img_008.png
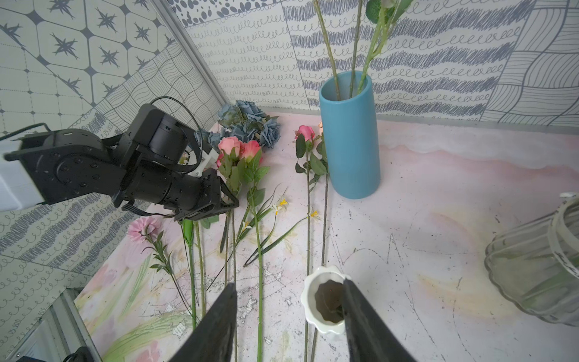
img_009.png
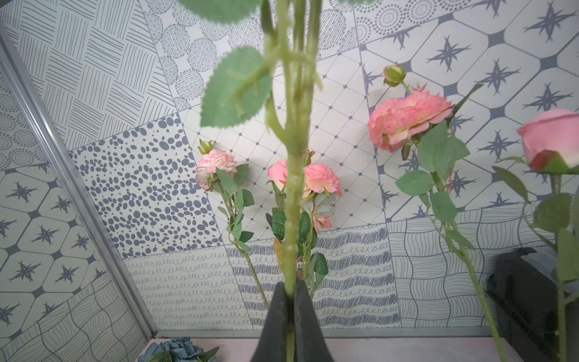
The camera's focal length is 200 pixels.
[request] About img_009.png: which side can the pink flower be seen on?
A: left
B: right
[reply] B
